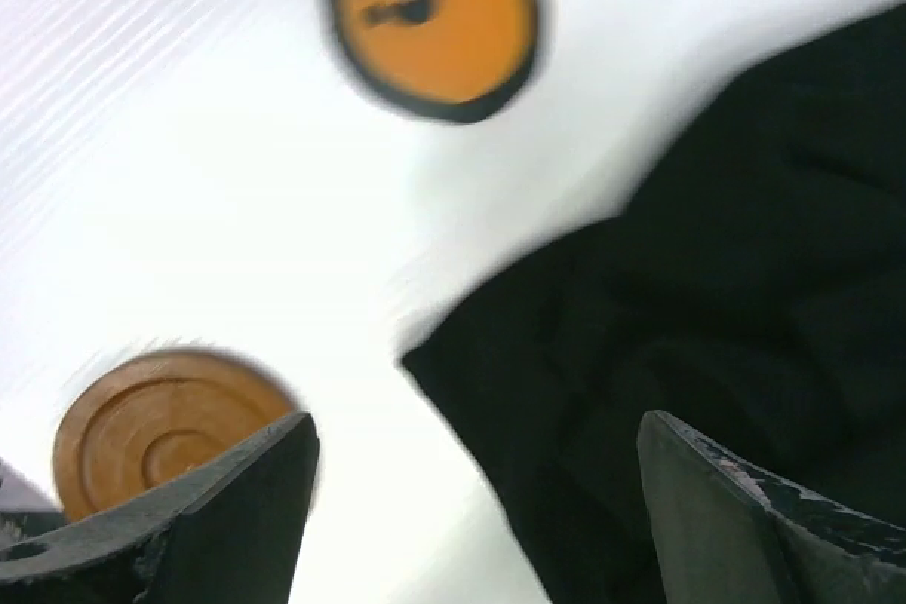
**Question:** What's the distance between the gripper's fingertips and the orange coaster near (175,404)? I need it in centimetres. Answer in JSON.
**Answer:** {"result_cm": 17.7}

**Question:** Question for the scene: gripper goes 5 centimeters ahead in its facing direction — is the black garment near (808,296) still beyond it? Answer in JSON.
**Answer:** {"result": true}

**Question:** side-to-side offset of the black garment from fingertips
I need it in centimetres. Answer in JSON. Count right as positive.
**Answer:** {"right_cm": 12.9}

